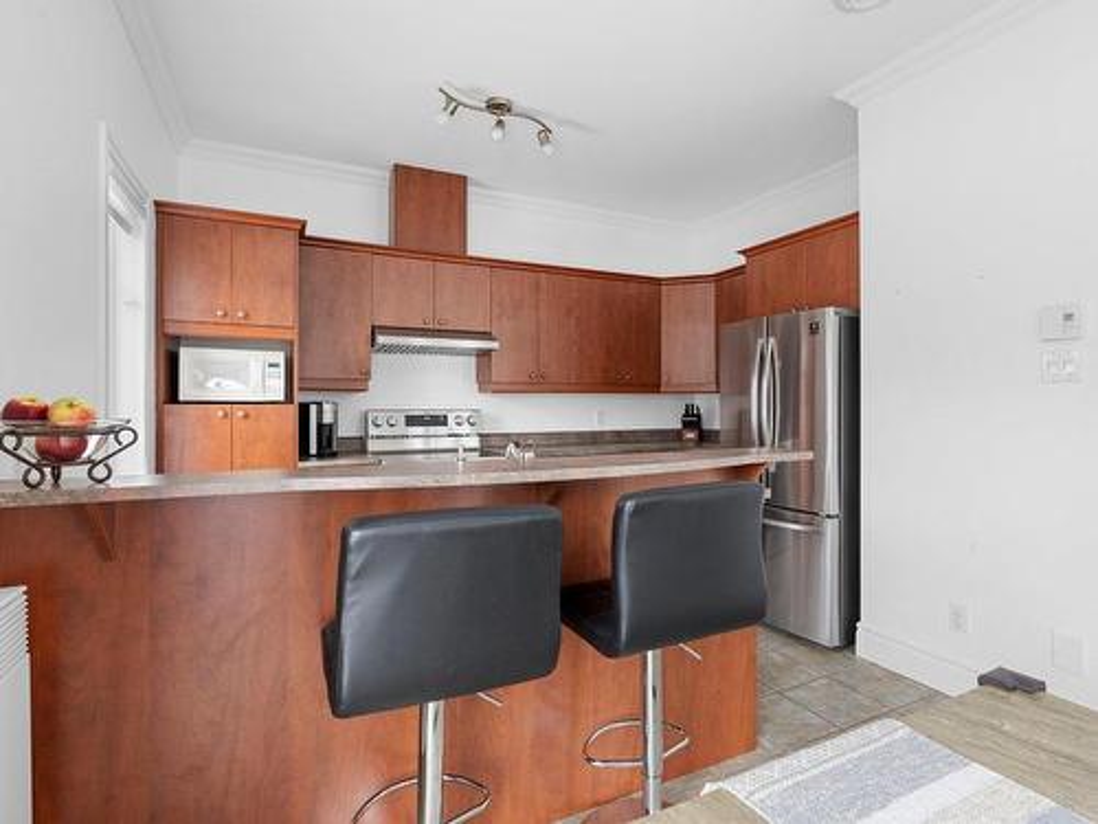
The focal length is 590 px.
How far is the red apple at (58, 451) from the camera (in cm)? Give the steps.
Edges: (35, 448), (87, 448)
Physical size ≈ 10.1 cm
Apparent size = 87 - 35 = 52 px
Depth = focal length × physical size / apparent size = 590 × 10.1 / 52 = 114.6 cm
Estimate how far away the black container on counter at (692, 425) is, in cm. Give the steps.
Edges: (692, 402), (691, 441)
Physical size ≈ 32.6 cm
Apparent size = √((692 - 691)² + (441 - 402)²) = 39 px
Depth = focal length × physical size / apparent size = 590 × 32.6 / 39 = 493.2 cm
